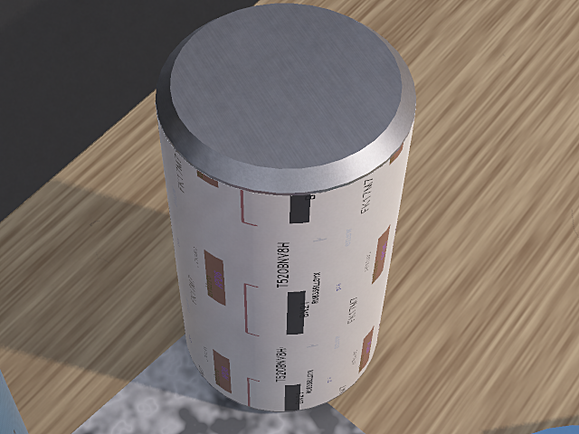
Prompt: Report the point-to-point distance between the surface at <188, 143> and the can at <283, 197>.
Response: around 27mm

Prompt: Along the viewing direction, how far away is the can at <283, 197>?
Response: around 236mm

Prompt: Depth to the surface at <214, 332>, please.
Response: around 298mm

